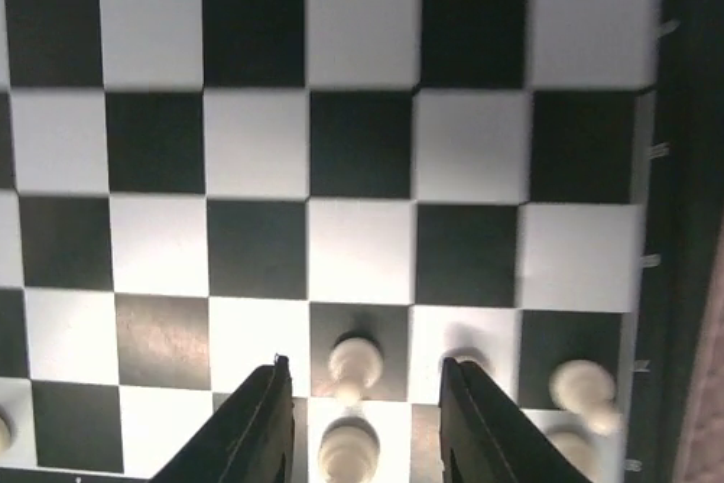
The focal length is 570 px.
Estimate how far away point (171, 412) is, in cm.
18.3
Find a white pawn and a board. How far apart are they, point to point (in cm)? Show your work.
White pawn: at (583, 389), depth: about 15.9 cm
Board: at (239, 107), depth: about 16.8 cm
Gap in the image plane: about 12.8 cm
Depth gap = 16.8 - 15.9 = 0.9 cm
Total distance = sqrt(gap in the image plane^2 + depth gap^2) = sqrt(12.8^2 + 0.9^2) = 12.8 cm
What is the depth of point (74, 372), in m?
0.185
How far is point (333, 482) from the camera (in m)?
0.160
